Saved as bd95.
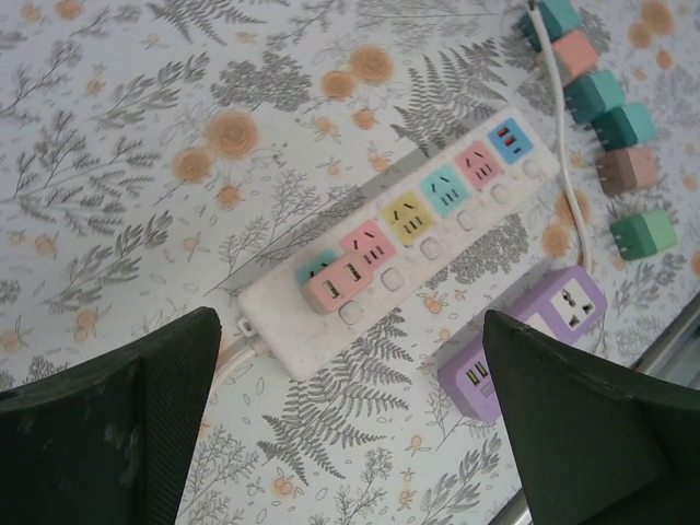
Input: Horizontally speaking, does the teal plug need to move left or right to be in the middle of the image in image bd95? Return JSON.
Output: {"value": "left"}
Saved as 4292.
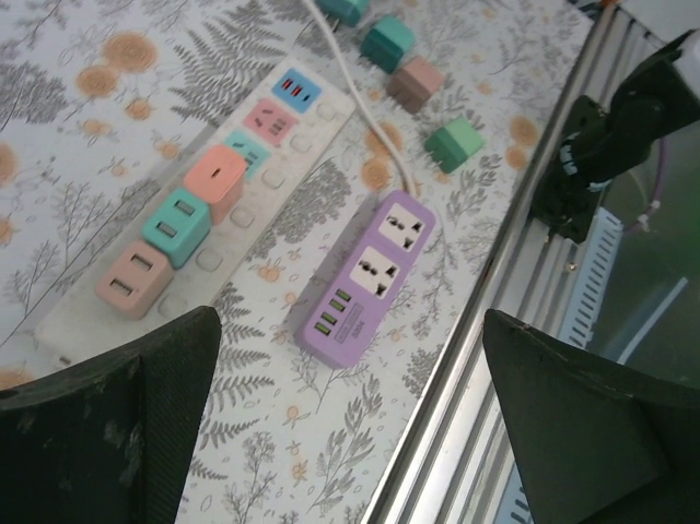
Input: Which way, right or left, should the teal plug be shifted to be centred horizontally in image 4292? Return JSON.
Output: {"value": "right"}
